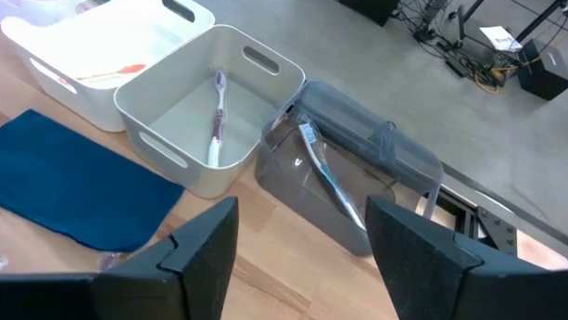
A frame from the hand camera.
The white bin at (80, 60) lies at roughly thirty-eight centimetres from the camera.
The distance between the camera and the purple-headed brush at (219, 117) comes out to thirty-nine centimetres.
Along the camera's viewing axis, the light grey bin at (200, 107) is forty centimetres out.
The smoky bin at (357, 182) has a depth from the camera of forty-one centimetres.
Out of the spot at pixel (433, 118) and the spot at pixel (360, 301), closest to the camera is the spot at pixel (360, 301).
The spot at pixel (372, 299) lies at roughly thirty-three centimetres from the camera.
